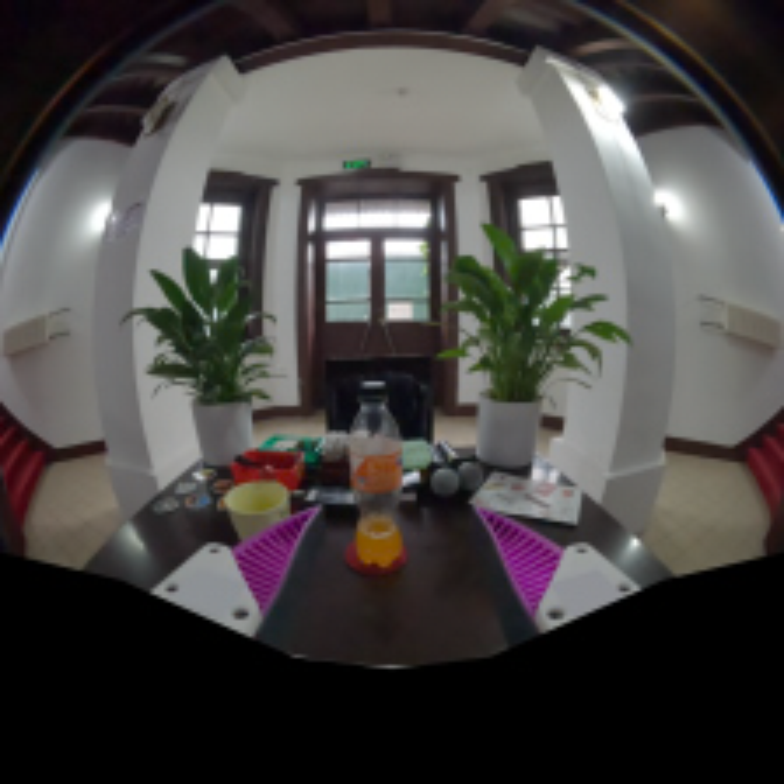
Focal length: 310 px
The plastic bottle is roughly 2 inches across.
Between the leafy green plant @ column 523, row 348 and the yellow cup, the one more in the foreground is the yellow cup.
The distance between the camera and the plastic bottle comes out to 13 inches.
